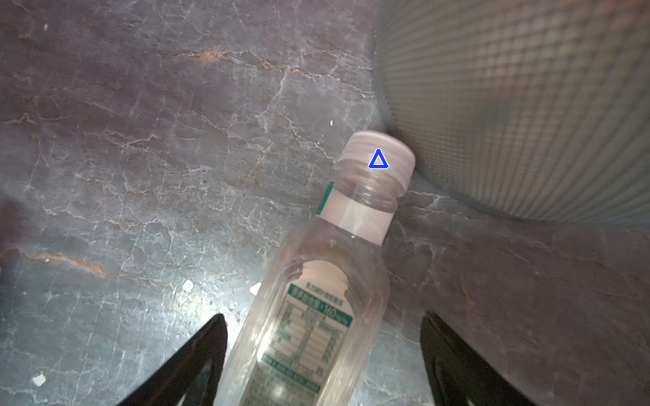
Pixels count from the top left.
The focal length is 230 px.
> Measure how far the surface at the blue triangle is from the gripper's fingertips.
That's about 0.079 meters.
